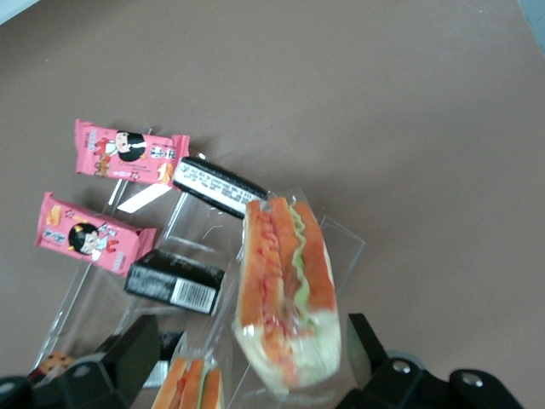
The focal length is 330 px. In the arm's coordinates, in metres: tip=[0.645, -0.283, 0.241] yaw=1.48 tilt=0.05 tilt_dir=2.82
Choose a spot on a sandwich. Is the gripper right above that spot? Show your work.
Sandwich: at (284, 290)
Going straight down, the gripper lands at: (255, 317)
Offset right in the picture ≈ 0.014 m
Offset up in the picture ≈ 0.008 m
Picture right, in the arm's axes = (cos(yaw), sin(yaw)) = (cos(1.48), sin(1.48)) = (0.091, 0.996)
Picture up, in the arm's axes = (-sin(yaw), cos(yaw)) = (-0.996, 0.091)
Move = offset right × picture right + offset up × picture up = 0.014 × (0.091, 0.996) + 0.008 × (-0.996, 0.091) = (-0.007, 0.015) m
Goal = tip + move = (0.645, -0.283) + (-0.007, 0.015) = (0.638, -0.268) m
Distance to move = √((-0.007)² + 0.015²) = 0.017 m
Lined up (within 0.02 m)? 0.017 < 0.02, so yes
